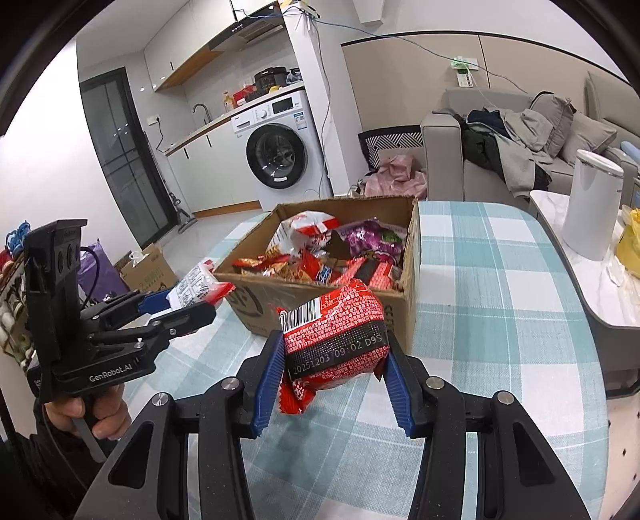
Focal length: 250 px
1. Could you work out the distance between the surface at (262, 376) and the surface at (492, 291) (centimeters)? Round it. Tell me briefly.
I'd say 31 centimeters.
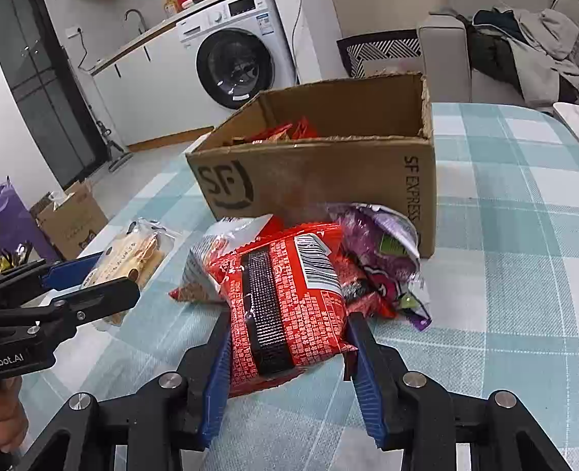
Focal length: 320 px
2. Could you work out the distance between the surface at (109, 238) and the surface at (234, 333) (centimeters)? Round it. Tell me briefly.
I'd say 43 centimeters.
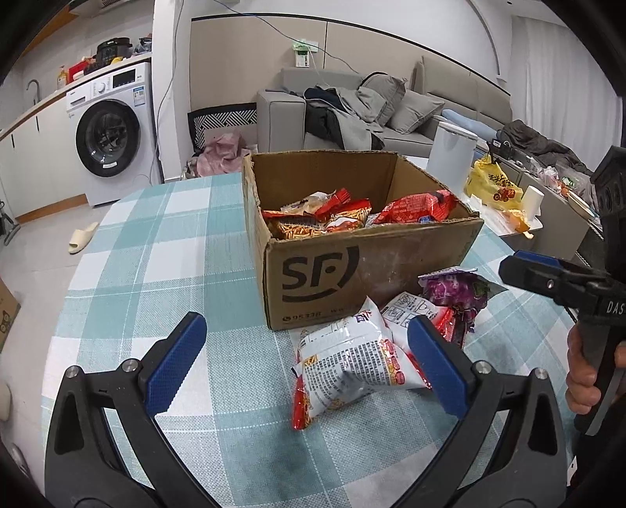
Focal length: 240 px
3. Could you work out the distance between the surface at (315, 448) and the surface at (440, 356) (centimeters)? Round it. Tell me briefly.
I'd say 15 centimeters.
